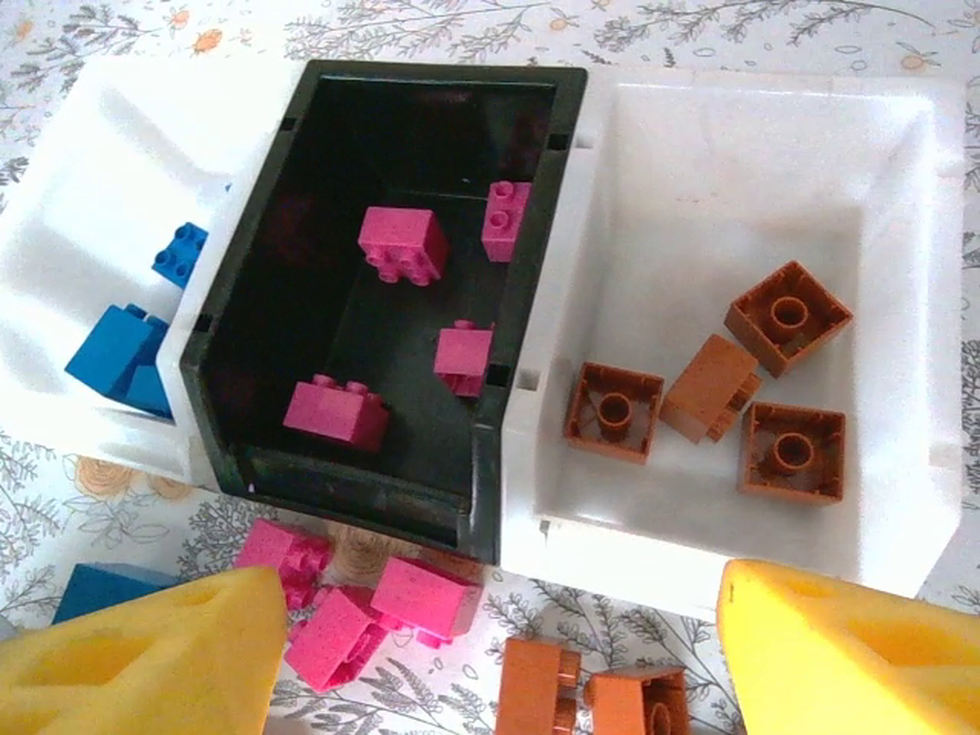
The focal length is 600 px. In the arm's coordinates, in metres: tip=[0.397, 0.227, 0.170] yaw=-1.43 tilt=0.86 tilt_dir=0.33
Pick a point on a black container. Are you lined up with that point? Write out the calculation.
Black container: at (527, 307)
Going straight down, the gripper lands at: (584, 607)
Error right in the image ≈ -0.004 m
Error up in the image ≈ 0.090 m
Image right, in the arm's axes = (cos(yaw), sin(yaw)) = (cos(-1.43), sin(-1.43)) = (0.140, -0.990)
Image up, in the arm's axes = (-sin(yaw), cos(yaw)) = (0.990, 0.140)
Move = error right * image right + error up * image up = -0.004 * (0.140, -0.990) + 0.090 * (0.990, 0.140) = (0.089, 0.017) m
Target = tip + move = (0.397, 0.227) + (0.089, 0.017) = (0.486, 0.244) m
Distance to move = sqrt(0.089^2 + 0.017^2) = 0.091 m
Lined up (within 0.02 m)? 0.091 >= 0.02, so no
